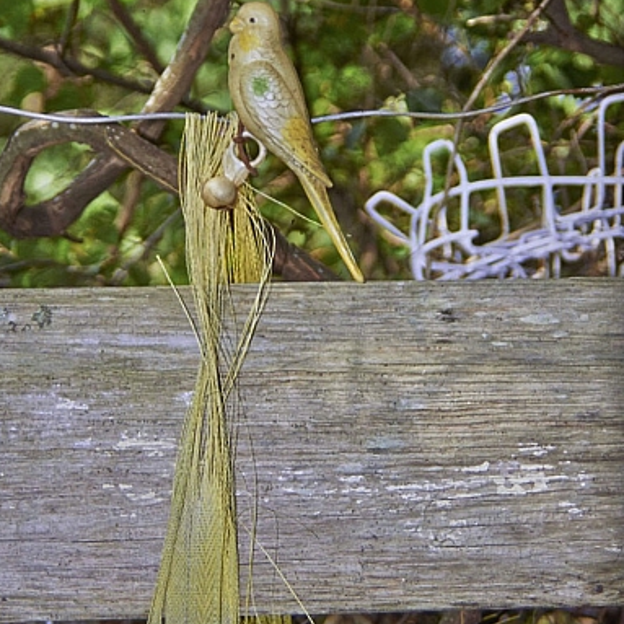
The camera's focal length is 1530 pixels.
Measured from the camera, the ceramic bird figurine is 75 centimetres away.
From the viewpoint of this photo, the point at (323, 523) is 76 centimetres away.
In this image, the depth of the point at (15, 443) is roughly 76 centimetres.
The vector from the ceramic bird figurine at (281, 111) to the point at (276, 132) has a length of 1 centimetre.
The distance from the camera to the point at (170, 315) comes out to 77 centimetres.
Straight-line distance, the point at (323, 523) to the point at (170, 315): 13 centimetres.
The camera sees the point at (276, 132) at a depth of 75 centimetres.
